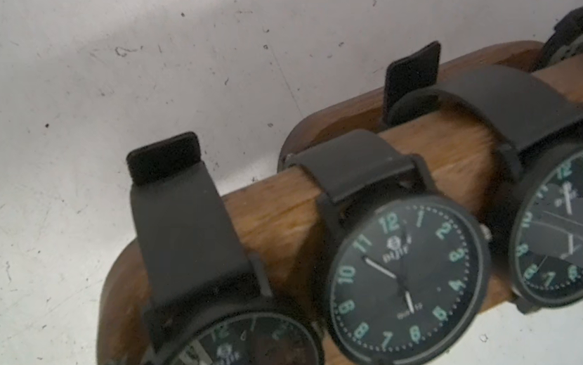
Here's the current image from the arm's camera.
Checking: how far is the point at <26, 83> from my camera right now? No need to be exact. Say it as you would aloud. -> Fifteen centimetres
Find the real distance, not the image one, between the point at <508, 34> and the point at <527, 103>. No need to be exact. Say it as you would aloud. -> Ten centimetres
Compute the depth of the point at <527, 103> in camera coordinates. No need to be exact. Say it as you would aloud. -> Ten centimetres
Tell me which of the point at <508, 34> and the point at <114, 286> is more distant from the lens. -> The point at <508, 34>
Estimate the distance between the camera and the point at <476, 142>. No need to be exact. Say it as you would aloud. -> Ten centimetres
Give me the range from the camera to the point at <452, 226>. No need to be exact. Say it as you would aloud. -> Nine centimetres
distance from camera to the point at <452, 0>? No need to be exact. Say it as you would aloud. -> Eighteen centimetres
